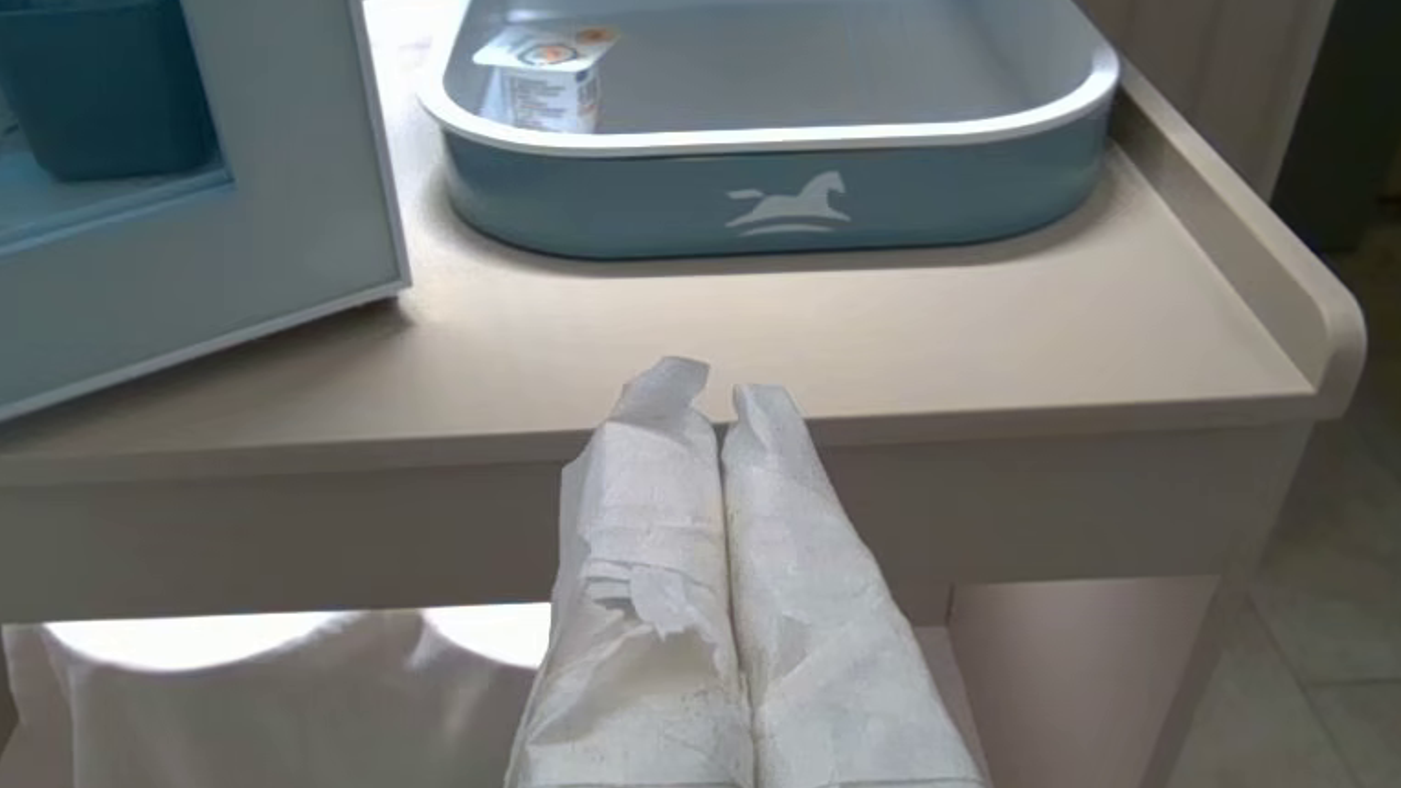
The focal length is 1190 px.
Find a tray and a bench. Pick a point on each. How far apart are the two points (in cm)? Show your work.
Tray: at (781, 182), depth: about 53.4 cm
Bench: at (900, 366), depth: about 48.1 cm
Gap in the image plane: about 9.9 cm
Depth gap = 53.4 - 48.1 = 5.3 cm
Straight-line distance = sqrt(gap in the image plane^2 + depth gap^2) = sqrt(9.9^2 + 5.3^2) = 11.2 cm
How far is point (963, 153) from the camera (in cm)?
52.5
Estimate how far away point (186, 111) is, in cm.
51.8
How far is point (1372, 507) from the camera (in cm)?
165.7
